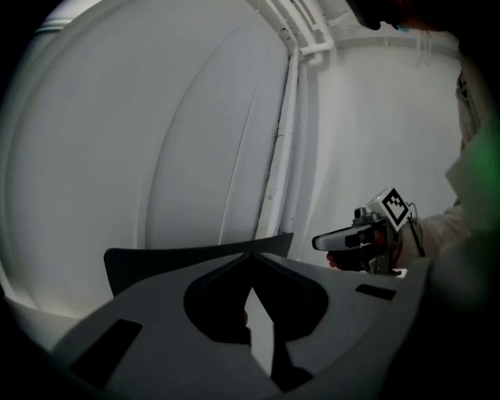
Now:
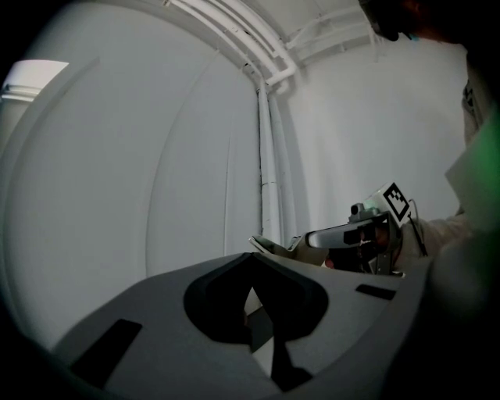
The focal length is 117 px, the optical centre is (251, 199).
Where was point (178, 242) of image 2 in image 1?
[193, 152]
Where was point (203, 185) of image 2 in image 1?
[226, 113]
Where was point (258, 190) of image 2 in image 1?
[273, 140]
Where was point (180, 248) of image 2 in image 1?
[193, 158]
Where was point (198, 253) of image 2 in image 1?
[209, 170]
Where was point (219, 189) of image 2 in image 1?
[240, 122]
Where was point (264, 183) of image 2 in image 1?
[280, 135]
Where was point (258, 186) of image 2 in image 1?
[273, 136]
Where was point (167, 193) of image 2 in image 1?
[194, 107]
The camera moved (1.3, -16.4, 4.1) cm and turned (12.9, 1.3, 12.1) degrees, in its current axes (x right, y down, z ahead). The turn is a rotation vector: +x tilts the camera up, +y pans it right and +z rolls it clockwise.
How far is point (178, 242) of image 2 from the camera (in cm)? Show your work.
In image 1: (193, 152)
Lens distortion: too large to triangulate
Estimated depth ~ 32.2 cm
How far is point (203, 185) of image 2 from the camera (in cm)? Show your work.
In image 1: (226, 113)
Lens distortion: too large to triangulate
Estimated depth ~ 42.2 cm
